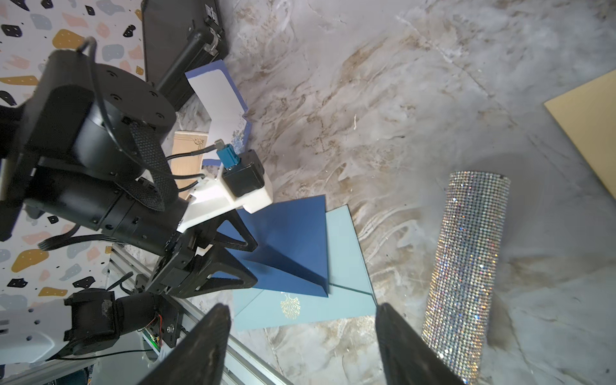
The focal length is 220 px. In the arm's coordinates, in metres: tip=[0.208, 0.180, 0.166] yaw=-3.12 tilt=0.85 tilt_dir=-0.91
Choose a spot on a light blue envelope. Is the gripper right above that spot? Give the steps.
Light blue envelope: at (301, 310)
Going straight down, the gripper lands at: (389, 269)
Offset right in the picture ≈ -0.110 m
Offset up in the picture ≈ -0.055 m
Picture right, in the arm's axes = (cos(yaw), sin(yaw)) = (cos(-3.12), sin(-3.12)) = (-1.000, -0.022)
Picture up, in the arm's axes = (-sin(yaw), cos(yaw)) = (0.022, -1.000)
Move = offset right × picture right + offset up × picture up = -0.110 × (-1.000, -0.022) + (-0.055) × (0.022, -1.000) = (0.109, 0.057) m
New position = tip + move = (0.208, 0.180) + (0.109, 0.057) = (0.317, 0.237) m
Distance to move = √(0.109² + 0.057²) = 0.123 m
Lined up (within 0.02 m)? 0.123 ≥ 0.02, so no
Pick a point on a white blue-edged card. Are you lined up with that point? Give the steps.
White blue-edged card: at (220, 97)
Going straight down, the gripper lands at: (389, 269)
Offset right in the picture ≈ -0.247 m
Offset up in the picture ≈ 0.245 m
Picture right, in the arm's axes = (cos(yaw), sin(yaw)) = (cos(-3.12), sin(-3.12)) = (-1.000, -0.022)
Picture up, in the arm's axes = (-sin(yaw), cos(yaw)) = (0.022, -1.000)
Move = offset right × picture right + offset up × picture up = -0.247 × (-1.000, -0.022) + 0.245 × (0.022, -1.000) = (0.252, -0.240) m
New position = tip + move = (0.208, 0.180) + (0.252, -0.240) = (0.460, -0.060) m
Distance to move = √(0.252² + (-0.240)²) = 0.348 m
Lined up (within 0.02 m)? 0.348 ≥ 0.02, so no
